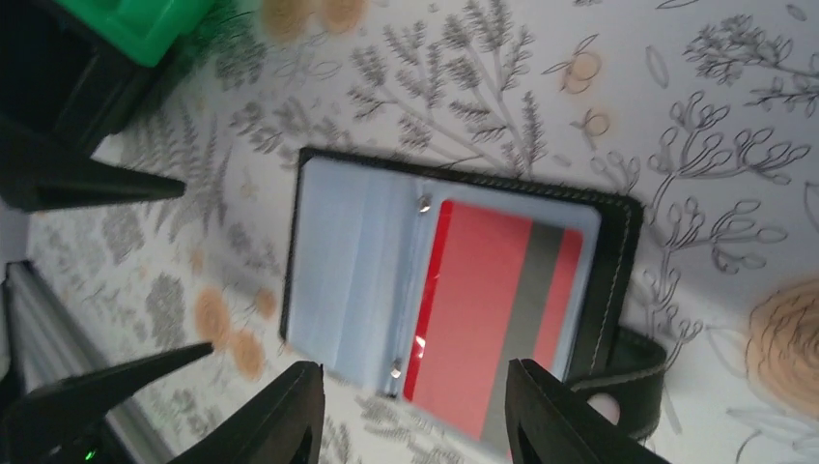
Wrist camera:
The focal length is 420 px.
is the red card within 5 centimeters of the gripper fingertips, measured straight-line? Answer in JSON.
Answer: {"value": false}
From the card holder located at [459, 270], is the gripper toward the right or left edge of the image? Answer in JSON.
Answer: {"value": "left"}
